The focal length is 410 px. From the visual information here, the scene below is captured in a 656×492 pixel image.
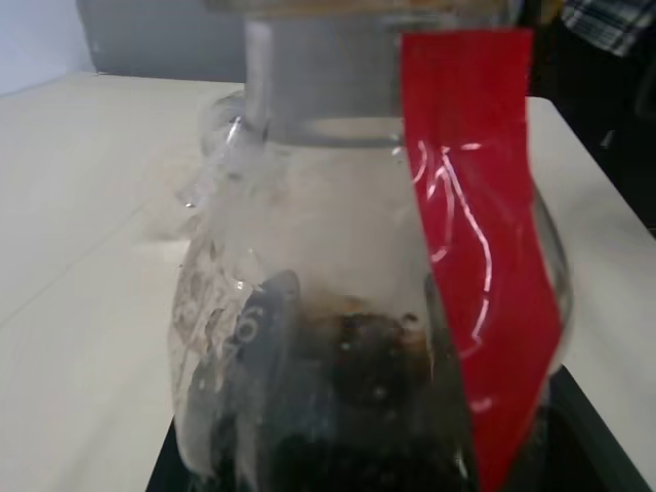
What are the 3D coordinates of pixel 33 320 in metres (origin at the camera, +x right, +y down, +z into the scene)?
(-0.183, 0.044, 0.244)

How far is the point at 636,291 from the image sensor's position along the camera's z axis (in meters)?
0.258

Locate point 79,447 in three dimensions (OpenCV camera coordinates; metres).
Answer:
(-0.114, 0.090, 0.180)

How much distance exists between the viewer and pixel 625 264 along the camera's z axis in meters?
0.281

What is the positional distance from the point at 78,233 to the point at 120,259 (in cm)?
6.2

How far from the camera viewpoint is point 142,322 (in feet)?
0.795

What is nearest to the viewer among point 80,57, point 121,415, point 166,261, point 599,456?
point 599,456

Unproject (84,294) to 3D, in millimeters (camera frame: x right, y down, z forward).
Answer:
(-162, 30, 263)

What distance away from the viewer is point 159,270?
28.2cm

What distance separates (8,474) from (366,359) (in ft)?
0.585

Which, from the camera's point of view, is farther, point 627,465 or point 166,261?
point 166,261

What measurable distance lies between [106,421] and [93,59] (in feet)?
2.877

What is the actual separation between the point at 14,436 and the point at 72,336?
0.200 ft

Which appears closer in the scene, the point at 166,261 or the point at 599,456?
the point at 599,456

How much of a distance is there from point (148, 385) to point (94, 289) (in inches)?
3.88

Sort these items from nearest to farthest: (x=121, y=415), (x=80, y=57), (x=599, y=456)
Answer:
1. (x=599, y=456)
2. (x=121, y=415)
3. (x=80, y=57)

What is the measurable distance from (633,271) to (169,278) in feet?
1.039

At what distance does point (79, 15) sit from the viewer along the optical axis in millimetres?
770

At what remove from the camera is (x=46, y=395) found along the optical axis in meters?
0.202

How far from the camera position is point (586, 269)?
0.276 m

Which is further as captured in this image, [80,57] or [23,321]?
[80,57]

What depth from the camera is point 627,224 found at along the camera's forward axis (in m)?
0.322

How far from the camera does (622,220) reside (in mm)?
326
